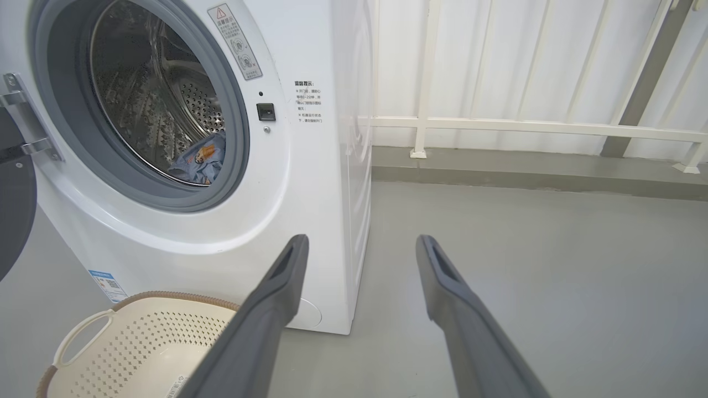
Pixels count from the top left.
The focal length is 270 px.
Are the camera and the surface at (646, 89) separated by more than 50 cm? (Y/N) Y
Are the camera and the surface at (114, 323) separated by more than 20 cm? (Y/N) Y
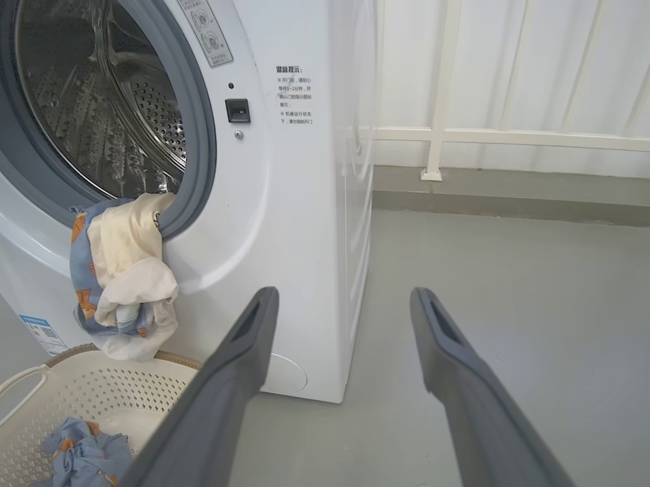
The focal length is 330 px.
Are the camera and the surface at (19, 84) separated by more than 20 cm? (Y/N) Y
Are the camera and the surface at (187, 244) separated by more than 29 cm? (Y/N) Y
